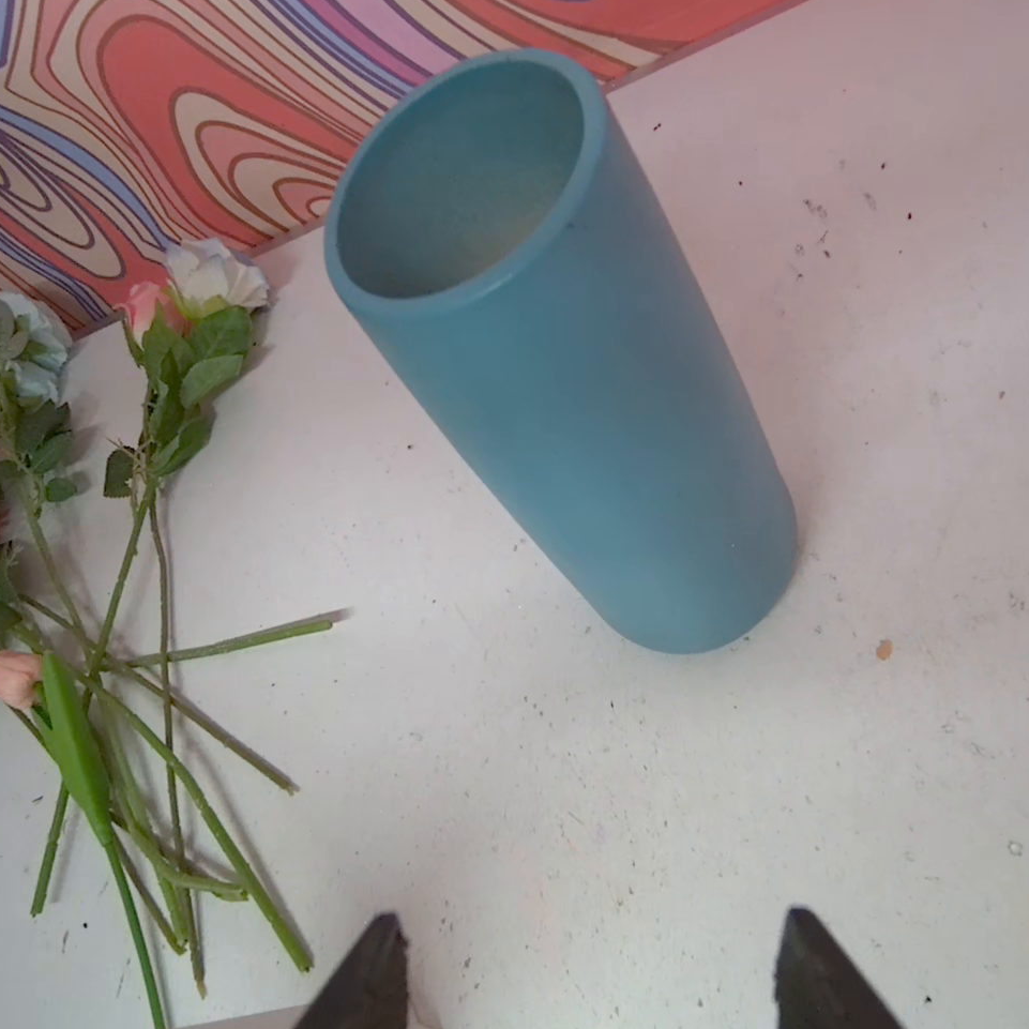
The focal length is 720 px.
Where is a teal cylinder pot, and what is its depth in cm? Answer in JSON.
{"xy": [509, 268], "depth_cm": 14.5}
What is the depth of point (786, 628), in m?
0.316
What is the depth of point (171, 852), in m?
0.409
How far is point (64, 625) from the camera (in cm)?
50.9
